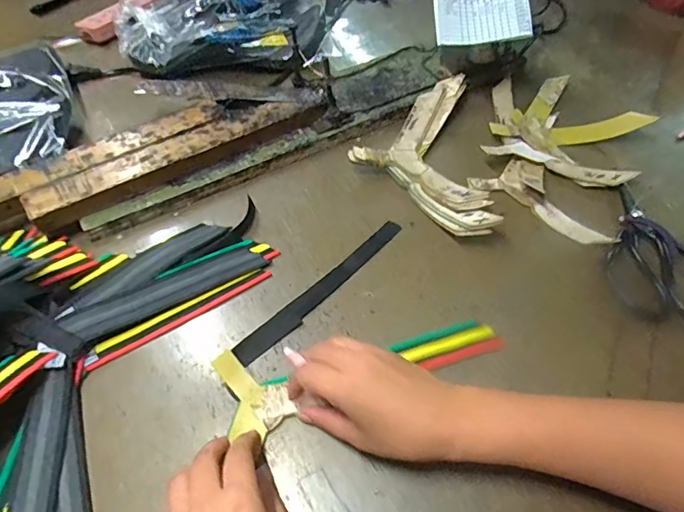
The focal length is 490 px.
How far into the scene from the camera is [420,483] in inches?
13.72

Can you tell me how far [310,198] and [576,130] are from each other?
0.32 m

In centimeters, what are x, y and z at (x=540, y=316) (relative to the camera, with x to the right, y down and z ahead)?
(17.9, 5.5, 42.1)

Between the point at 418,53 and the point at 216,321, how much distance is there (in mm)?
444

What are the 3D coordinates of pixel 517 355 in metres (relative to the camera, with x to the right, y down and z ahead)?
(0.151, 0.085, 0.404)

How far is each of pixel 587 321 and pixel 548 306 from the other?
0.116 ft

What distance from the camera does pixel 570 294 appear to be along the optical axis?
0.43m

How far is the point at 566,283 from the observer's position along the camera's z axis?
0.44m

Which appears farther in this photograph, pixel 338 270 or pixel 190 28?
pixel 190 28

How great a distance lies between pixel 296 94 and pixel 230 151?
106 millimetres

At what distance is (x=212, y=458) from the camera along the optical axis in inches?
12.74

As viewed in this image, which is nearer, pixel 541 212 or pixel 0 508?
pixel 0 508

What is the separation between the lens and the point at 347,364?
333 millimetres

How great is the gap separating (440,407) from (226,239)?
0.899ft

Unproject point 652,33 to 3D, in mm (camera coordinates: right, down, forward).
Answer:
(478, -344, 706)

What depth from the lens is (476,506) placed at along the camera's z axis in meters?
0.34

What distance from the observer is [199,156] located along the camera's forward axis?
522 mm

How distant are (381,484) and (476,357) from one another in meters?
0.13

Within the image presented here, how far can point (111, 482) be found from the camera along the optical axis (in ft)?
1.21

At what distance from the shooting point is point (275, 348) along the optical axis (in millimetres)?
422

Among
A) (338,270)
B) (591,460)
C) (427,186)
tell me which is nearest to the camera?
(591,460)

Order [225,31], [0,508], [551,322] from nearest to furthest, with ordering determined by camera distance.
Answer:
[0,508], [551,322], [225,31]
